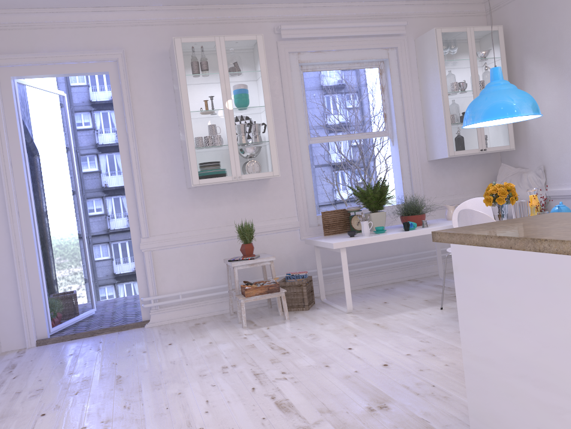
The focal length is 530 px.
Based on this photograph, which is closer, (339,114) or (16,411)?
(16,411)

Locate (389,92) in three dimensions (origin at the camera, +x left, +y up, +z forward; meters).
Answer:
(-1.13, 1.32, 5.77)

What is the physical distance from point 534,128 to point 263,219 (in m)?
2.97

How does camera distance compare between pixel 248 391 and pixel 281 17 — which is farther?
pixel 281 17

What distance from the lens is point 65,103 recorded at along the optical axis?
567cm

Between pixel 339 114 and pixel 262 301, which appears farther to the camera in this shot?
pixel 339 114

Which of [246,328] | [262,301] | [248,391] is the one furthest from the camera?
[262,301]

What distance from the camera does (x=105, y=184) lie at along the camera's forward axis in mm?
8013

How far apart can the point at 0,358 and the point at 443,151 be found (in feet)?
14.9

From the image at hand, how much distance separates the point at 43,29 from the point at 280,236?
9.41 ft

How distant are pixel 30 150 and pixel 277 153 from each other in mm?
2330

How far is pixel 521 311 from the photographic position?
1822mm

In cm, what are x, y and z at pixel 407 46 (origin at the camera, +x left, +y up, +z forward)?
(-131, 180, 571)

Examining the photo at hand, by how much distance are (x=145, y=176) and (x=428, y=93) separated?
304 cm

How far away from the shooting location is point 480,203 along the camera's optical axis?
4504 millimetres

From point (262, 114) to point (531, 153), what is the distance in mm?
2919

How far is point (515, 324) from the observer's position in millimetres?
1860

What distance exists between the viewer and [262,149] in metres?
4.86

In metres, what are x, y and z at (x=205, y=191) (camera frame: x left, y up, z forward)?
(0.77, 0.23, 5.11)

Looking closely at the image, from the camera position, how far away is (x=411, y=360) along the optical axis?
10.4 ft

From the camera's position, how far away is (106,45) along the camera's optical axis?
4846 millimetres

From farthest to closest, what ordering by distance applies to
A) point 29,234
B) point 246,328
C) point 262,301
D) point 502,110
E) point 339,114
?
1. point 339,114
2. point 262,301
3. point 29,234
4. point 246,328
5. point 502,110

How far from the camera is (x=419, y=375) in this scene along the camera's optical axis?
9.57ft
